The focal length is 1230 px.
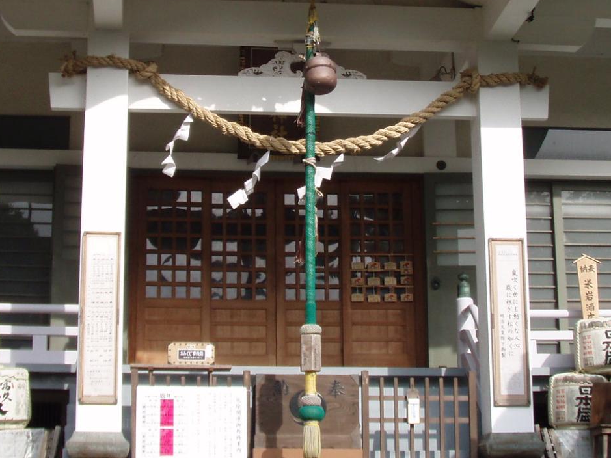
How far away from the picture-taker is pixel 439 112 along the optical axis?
11.4 m

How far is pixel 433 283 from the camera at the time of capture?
13.4m

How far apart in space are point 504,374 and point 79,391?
362 centimetres

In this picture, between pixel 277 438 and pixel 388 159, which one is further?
pixel 388 159

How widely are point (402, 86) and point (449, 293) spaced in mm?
2901

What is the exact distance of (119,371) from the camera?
1038 centimetres

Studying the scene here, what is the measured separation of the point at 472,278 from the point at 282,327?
2211mm

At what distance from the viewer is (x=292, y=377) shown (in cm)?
1037

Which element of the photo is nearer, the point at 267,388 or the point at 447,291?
the point at 267,388

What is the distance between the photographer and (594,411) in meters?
10.5

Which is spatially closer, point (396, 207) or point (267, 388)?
point (267, 388)

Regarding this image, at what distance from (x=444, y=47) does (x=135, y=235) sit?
12.9 feet

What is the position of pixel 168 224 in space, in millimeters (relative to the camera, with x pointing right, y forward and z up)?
(-1485, 13287, 55)

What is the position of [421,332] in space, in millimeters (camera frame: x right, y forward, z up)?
(1253, 13387, -1111)

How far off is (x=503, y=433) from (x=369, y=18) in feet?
13.2

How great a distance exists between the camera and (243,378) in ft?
33.4

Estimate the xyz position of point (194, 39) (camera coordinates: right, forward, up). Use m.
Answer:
(-1.04, 11.45, 1.78)

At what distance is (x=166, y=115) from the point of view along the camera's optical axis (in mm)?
13387

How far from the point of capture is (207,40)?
1147 centimetres

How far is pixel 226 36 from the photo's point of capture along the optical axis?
11.4m

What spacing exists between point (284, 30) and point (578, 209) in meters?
4.19
